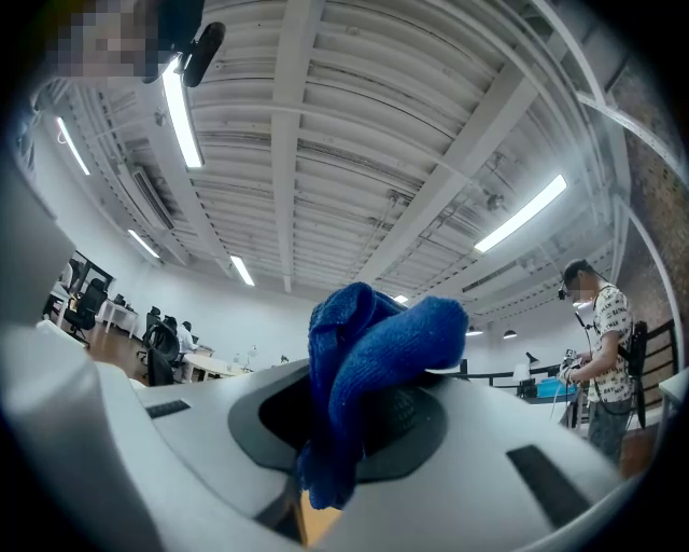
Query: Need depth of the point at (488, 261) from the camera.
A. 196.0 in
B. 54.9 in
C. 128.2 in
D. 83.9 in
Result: D
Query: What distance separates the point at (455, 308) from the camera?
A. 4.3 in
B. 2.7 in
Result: B
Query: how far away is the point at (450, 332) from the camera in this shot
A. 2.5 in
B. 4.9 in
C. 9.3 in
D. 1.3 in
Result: A
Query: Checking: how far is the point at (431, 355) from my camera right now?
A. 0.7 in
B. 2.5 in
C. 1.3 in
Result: B
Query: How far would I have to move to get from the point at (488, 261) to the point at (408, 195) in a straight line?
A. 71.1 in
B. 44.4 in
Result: A
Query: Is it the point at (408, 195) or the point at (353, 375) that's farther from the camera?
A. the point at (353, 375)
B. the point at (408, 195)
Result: B
